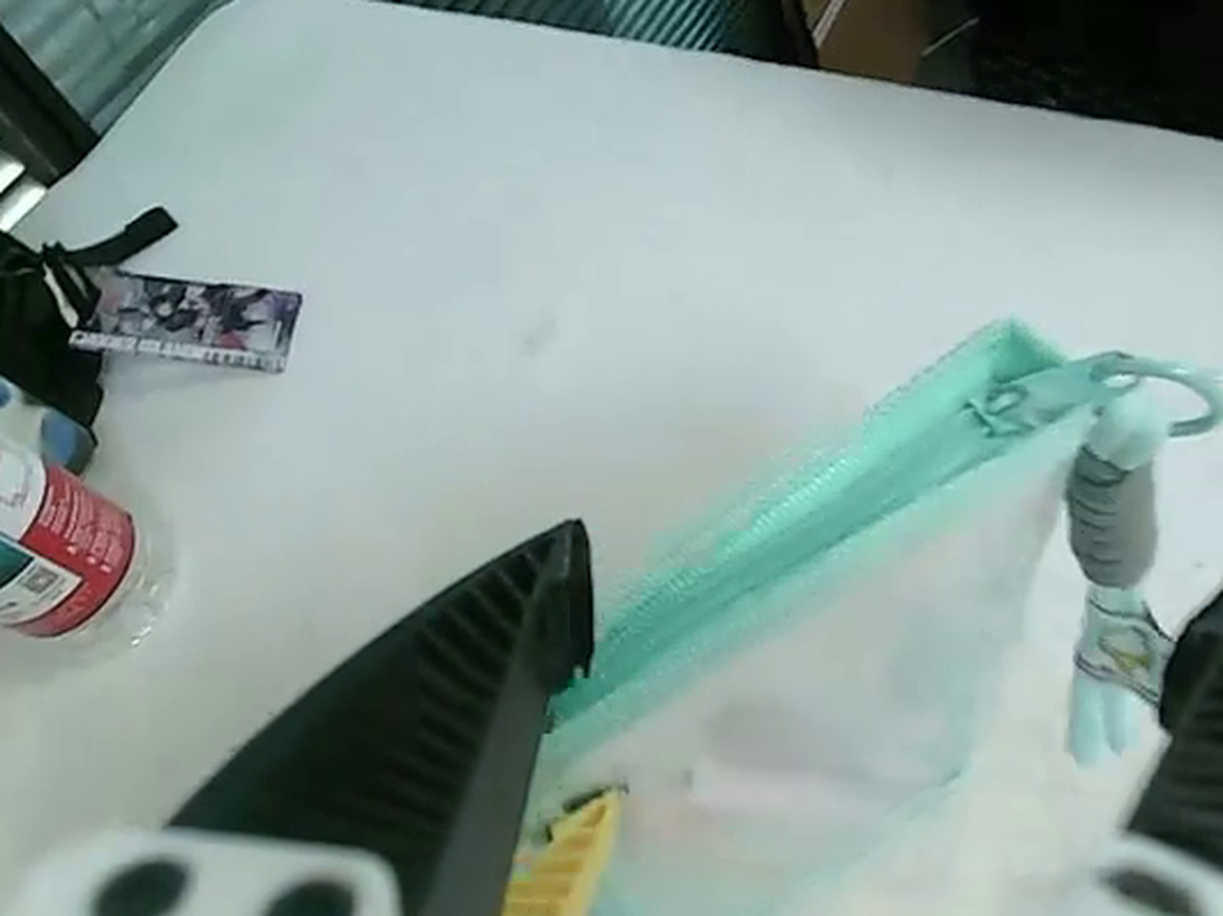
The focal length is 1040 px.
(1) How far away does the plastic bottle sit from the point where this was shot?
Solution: 38.4 cm
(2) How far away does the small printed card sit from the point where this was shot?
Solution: 54.4 cm
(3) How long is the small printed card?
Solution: 10.8 cm
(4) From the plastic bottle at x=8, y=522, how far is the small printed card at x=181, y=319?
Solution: 18.1 cm
